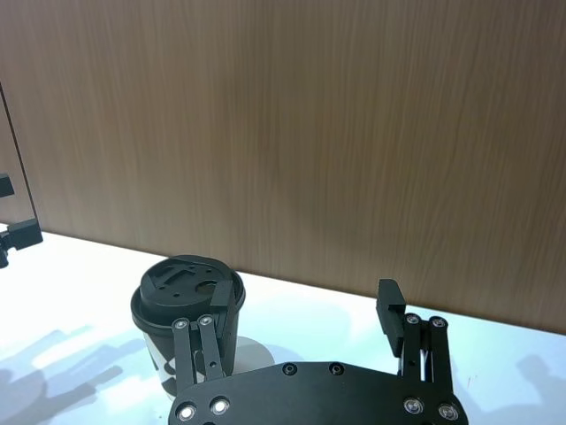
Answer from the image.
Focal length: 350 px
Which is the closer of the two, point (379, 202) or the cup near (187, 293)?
the cup near (187, 293)
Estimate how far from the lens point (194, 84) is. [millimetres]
414 millimetres
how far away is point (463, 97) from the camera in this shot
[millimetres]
328 millimetres
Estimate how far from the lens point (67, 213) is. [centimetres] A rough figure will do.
57 centimetres
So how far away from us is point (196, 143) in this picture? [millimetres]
443 millimetres
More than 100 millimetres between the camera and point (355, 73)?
yep
